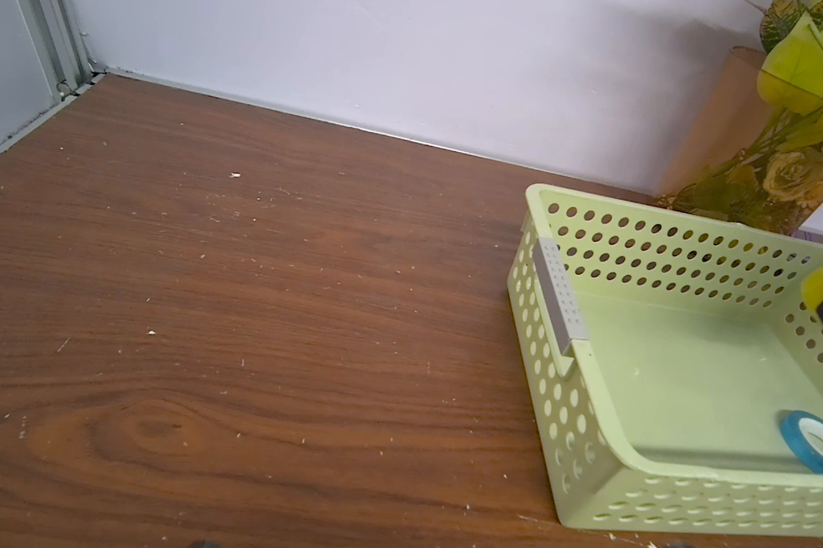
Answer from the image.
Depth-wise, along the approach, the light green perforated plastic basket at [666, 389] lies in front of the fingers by 0.20 metres.
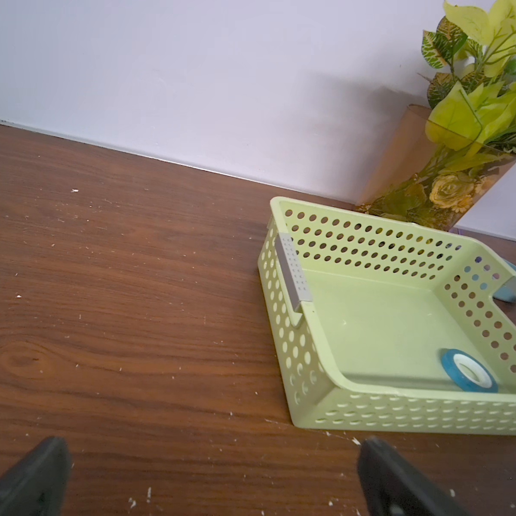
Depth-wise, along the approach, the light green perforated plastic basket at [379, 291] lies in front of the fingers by 0.27 metres.
